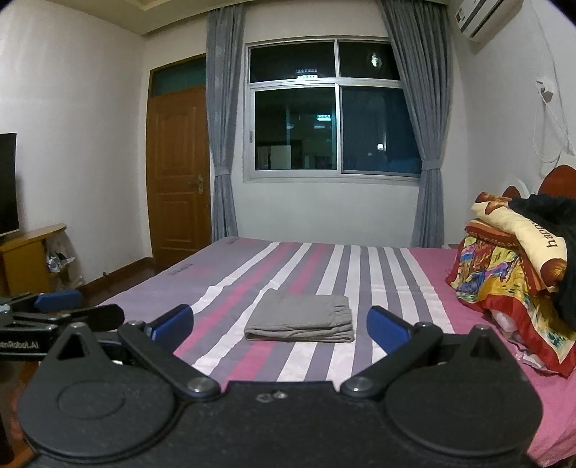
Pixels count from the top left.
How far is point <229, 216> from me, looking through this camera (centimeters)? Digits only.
230.3
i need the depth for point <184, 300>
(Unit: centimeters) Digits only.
88.2
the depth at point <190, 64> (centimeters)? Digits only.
206.4
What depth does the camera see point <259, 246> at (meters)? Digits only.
1.584
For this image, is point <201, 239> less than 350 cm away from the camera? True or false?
true
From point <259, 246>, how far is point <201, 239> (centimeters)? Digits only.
108.1
